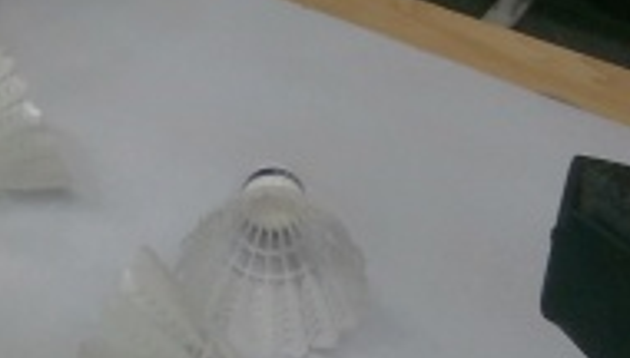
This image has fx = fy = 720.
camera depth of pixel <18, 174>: 0.270 m
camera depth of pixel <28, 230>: 0.278 m
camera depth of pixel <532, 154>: 0.380 m
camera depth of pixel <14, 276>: 0.261 m
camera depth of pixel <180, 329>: 0.204 m
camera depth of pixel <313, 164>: 0.343 m
